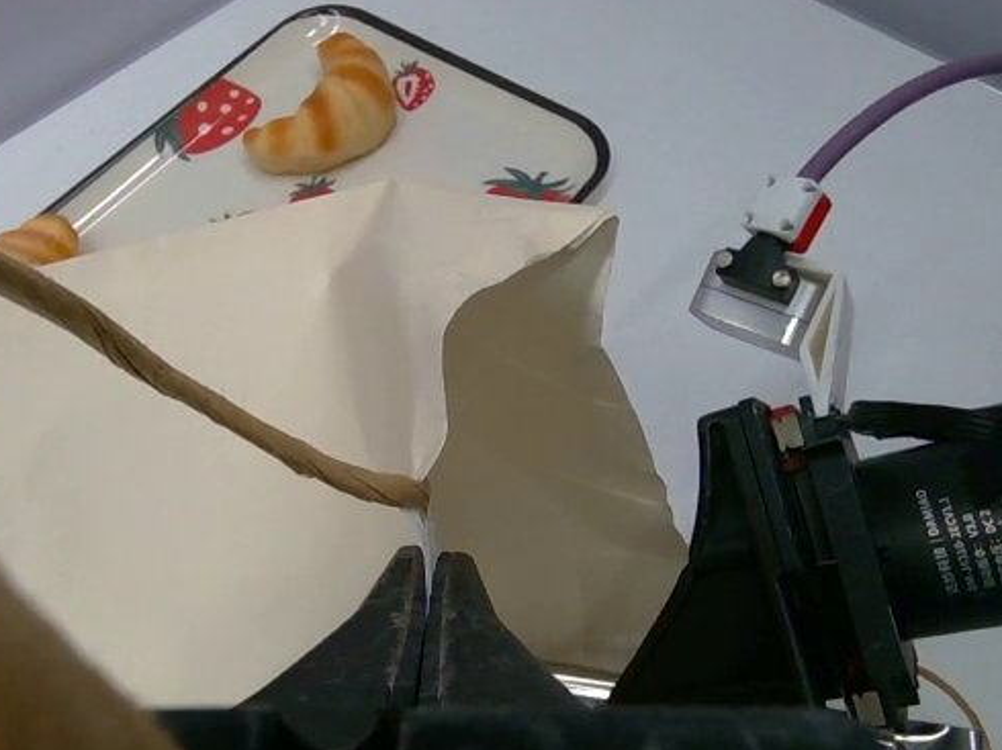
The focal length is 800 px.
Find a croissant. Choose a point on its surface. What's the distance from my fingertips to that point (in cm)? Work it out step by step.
Where the fingertips would meet: pixel (436, 564), depth ≈ 14.9 cm
Croissant: pixel (346, 117), depth ≈ 49.1 cm
Ahead = object depth - fingertip depth = 49.1 - 14.9 = 34.2 cm
Right of the fingertips ≈ -6.9 cm
Down from the fingertips ≈ -23.8 cm
Straight-line distance = √(ahead² + right² + down²) = √(34.2² + (-6.9)² + (-23.8)²) = 42.2 cm
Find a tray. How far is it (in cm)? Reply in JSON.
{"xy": [473, 129], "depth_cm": 52.8}
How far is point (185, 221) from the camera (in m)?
0.49
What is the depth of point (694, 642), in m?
0.23
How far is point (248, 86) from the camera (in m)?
0.55
